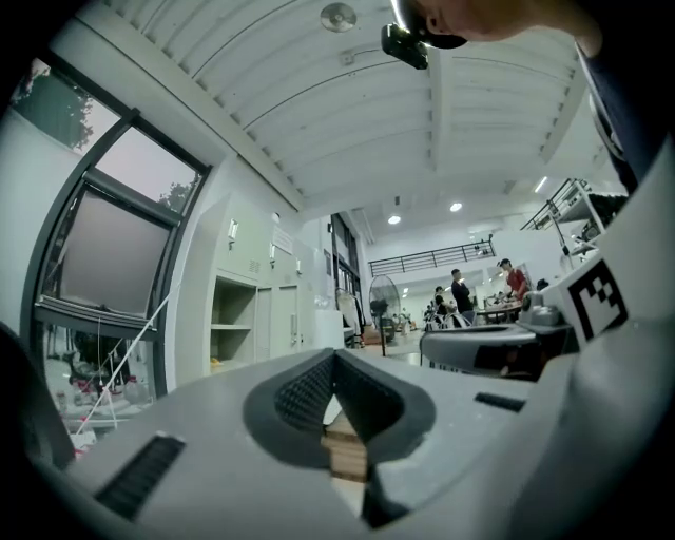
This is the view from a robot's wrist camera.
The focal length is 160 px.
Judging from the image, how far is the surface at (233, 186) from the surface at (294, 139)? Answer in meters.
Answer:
0.79 m
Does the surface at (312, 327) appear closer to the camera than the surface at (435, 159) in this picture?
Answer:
Yes
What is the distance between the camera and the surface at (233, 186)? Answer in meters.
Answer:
1.20 m
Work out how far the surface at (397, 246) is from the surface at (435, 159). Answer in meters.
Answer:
5.42 m
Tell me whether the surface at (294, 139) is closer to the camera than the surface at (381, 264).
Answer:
Yes
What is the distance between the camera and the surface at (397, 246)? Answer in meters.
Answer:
6.65 m
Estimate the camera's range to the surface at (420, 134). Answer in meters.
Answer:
1.28 m
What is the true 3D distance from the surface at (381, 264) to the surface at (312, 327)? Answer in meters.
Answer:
6.04 m
